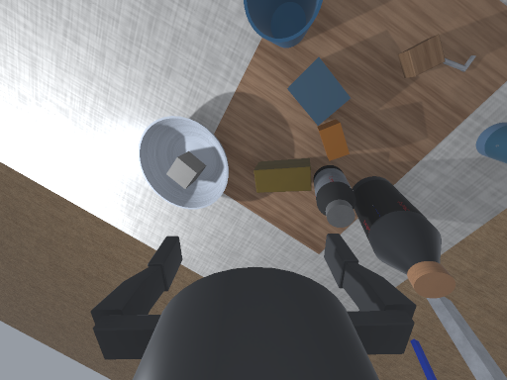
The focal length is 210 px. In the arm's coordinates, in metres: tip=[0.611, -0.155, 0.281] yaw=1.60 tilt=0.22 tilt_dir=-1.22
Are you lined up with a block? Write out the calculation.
Block: pixel (283, 175)
Where the gripper would land: (282, 153)
Offset right in the image ≈ 0.006 m
Offset up in the image ≈ -0.020 m
Image right, in the arm's axes = (cos(yaw), sin(yaw)) = (cos(1.60), sin(1.60)) = (-0.029, 1.000)
Image up, in the arm's axes = (-sin(yaw), cos(yaw)) = (-1.000, -0.029)
Move = offset right × image right + offset up × image up = 0.006 × (-0.029, 1.000) + (-0.020) × (-1.000, -0.029) = (0.020, 0.007) m
Target = tip + move = (0.611, -0.155) + (0.020, 0.007) = (0.631, -0.148) m
Distance to move = √(0.020² + 0.007²) = 0.021 m
Lined up (within 0.02 m)? 0.021 ≥ 0.02, so no
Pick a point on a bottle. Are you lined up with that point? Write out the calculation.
Bottle: pixel (334, 196)
Where the gripper would land: (282, 153)
Offset right in the image ≈ 0.070 m
Offset up in the image ≈ -0.024 m
Image right, in the arm's axes = (cos(yaw), sin(yaw)) = (cos(1.60), sin(1.60)) = (-0.029, 1.000)
Image up, in the arm's axes = (-sin(yaw), cos(yaw)) = (-1.000, -0.029)
Move = offset right × image right + offset up × image up = 0.070 × (-0.029, 1.000) + (-0.024) × (-1.000, -0.029) = (0.022, 0.071) m
Target = tip + move = (0.611, -0.155) + (0.022, 0.071) = (0.633, -0.084) m
Distance to move = √(0.022² + 0.071²) = 0.074 m
Lined up (within 0.02 m)? 0.074 ≥ 0.02, so no
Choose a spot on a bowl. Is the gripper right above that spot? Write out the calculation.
Bowl: pixel (170, 145)
Where the gripper would land: (282, 153)
Offset right in the image ≈ -0.191 m
Offset up in the image ≈ 0.008 m
Image right, in the arm's axes = (cos(yaw), sin(yaw)) = (cos(1.60), sin(1.60)) = (-0.029, 1.000)
Image up, in the arm's axes = (-sin(yaw), cos(yaw)) = (-1.000, -0.029)
Move = offset right × image right + offset up × image up = -0.191 × (-0.029, 1.000) + 0.008 × (-1.000, -0.029) = (-0.002, -0.191) m
Target = tip + move = (0.611, -0.155) + (-0.002, -0.191) = (0.609, -0.346) m
Distance to move = √((-0.002)² + (-0.191)²) = 0.191 m
Lined up (within 0.02 m)? 0.191 ≥ 0.02, so no
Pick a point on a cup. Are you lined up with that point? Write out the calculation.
Cup: pixel (281, 19)
Where the gripper would land: (282, 153)
Offset right in the image ≈ -0.008 m
Offset up in the image ≈ 0.173 m
Image right, in the arm's axes = (cos(yaw), sin(yaw)) = (cos(1.60), sin(1.60)) = (-0.029, 1.000)
Image up, in the arm's axes = (-sin(yaw), cos(yaw)) = (-1.000, -0.029)
Move = offset right × image right + offset up × image up = -0.008 × (-0.029, 1.000) + 0.173 × (-1.000, -0.029) = (-0.173, -0.013) m
Target = tip + move = (0.611, -0.155) + (-0.173, -0.013) = (0.438, -0.168) m
Distance to move = √((-0.173)² + (-0.013)²) = 0.173 m
Lined up (within 0.02 m)? 0.173 ≥ 0.02, so no
